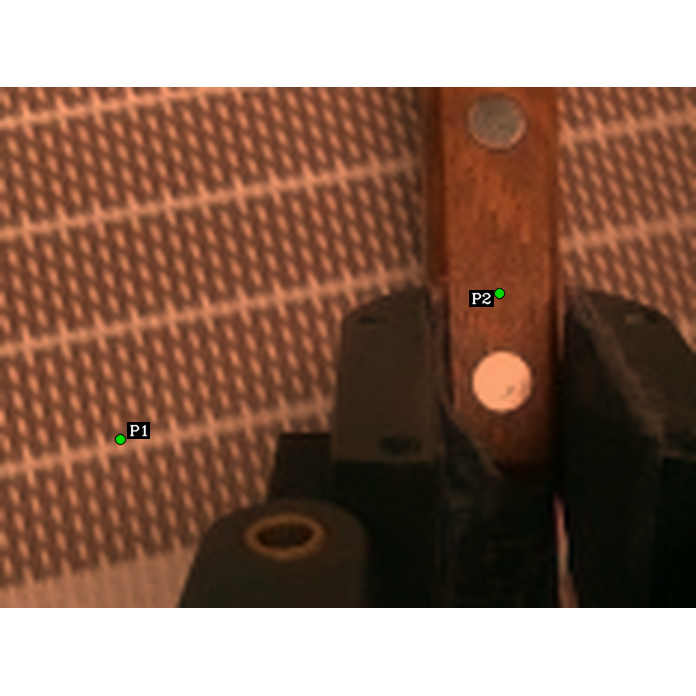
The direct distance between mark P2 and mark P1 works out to 0.045 m.
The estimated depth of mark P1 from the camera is 0.114 m.
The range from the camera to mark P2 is 0.100 m.
